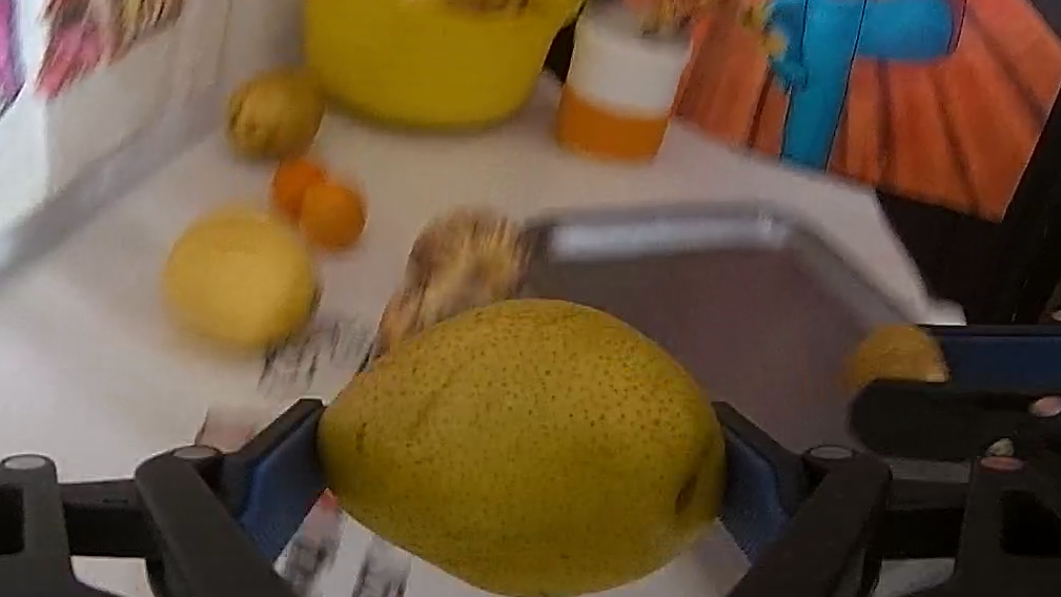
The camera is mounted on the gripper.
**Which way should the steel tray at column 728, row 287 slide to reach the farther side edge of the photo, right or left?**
left

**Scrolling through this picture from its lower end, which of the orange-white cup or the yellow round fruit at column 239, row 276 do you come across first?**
the yellow round fruit

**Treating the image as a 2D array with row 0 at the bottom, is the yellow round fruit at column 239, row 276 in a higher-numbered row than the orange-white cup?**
no

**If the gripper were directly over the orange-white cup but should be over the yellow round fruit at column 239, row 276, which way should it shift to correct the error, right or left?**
left

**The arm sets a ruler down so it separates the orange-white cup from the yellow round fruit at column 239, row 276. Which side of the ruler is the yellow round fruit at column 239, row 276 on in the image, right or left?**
left

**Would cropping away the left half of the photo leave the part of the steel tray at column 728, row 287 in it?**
yes

